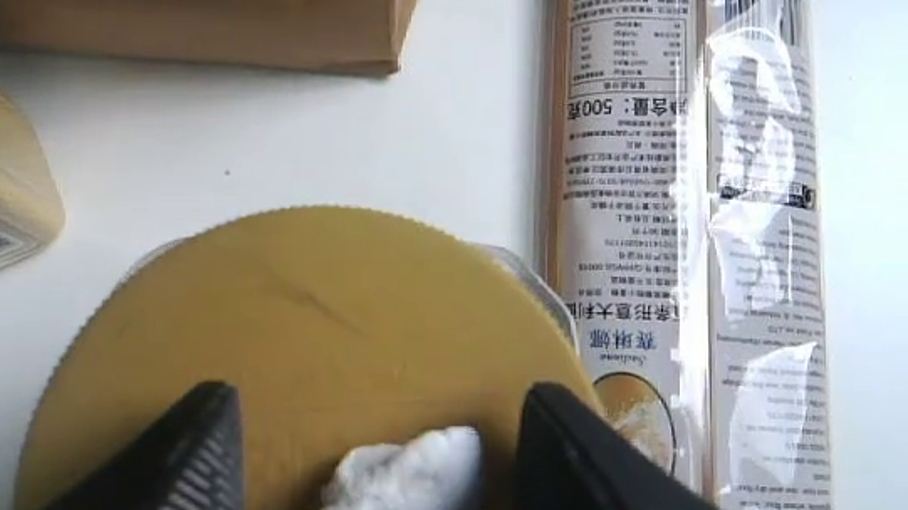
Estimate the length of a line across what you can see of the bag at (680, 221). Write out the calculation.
Actual size ≈ 8.7 cm
Opposite edges: (553, 225), (818, 218)
Size in pixels = √((818 - 553)² + (225 - 218)²) = 265 px
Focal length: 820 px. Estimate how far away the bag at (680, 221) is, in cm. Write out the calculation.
Distance from the camera = focal length · actual size / size in pixels = 820 · 8.7 / 265 = 26.9 cm
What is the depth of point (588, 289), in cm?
26.8
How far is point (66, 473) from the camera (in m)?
0.12
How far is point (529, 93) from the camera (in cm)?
30.6
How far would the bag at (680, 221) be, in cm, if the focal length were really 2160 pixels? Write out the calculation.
Distance from the camera = focal length · actual size / size in pixels = 2160 · 8.7 / 265 = 70.9 cm
